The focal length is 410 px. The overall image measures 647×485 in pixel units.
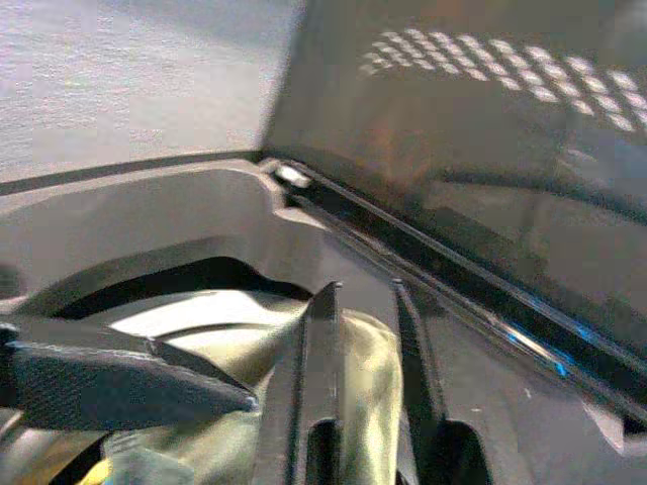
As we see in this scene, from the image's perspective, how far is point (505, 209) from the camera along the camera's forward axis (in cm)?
27.8

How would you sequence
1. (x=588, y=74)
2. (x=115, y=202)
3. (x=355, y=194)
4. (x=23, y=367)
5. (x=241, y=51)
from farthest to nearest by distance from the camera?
(x=241, y=51) → (x=355, y=194) → (x=115, y=202) → (x=588, y=74) → (x=23, y=367)

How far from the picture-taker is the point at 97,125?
0.436 metres

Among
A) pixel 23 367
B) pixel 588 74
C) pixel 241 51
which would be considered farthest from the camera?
pixel 241 51

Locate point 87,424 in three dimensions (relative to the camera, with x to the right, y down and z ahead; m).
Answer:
(-0.055, 0.044, 0.095)

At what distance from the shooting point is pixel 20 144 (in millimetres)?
397

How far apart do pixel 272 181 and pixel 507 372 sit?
0.752ft

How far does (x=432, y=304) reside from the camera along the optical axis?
0.314 ft

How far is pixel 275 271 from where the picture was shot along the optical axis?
14.56 inches

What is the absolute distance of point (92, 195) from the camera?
0.886ft

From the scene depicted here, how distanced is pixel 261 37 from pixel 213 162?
0.265 m

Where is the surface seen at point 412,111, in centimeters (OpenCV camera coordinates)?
(6.7, -9.5, 30.7)

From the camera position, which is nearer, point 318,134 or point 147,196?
point 147,196

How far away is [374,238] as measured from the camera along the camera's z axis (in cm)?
31.9

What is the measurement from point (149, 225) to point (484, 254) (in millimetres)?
248

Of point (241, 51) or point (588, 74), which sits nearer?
point (588, 74)

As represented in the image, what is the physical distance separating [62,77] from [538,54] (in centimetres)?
41.4

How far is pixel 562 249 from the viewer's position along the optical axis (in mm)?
260

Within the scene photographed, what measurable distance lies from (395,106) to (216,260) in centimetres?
19.9

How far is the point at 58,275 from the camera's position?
26.0 cm

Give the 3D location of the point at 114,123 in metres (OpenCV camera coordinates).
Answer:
(-0.229, -0.125, 0.448)

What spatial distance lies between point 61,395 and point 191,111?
1.526ft

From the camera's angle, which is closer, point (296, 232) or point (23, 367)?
point (23, 367)
